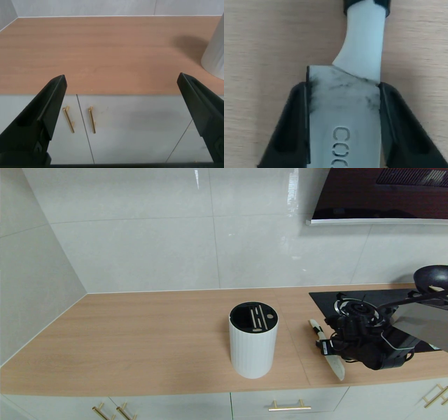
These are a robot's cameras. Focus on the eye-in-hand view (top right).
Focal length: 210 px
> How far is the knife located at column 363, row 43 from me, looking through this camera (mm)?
125 mm
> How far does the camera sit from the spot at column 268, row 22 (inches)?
5.7 in
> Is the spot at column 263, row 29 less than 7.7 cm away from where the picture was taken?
no
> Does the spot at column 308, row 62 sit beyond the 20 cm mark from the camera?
no
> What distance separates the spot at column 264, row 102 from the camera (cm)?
13.2 cm
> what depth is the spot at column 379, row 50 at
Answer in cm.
13.0 cm
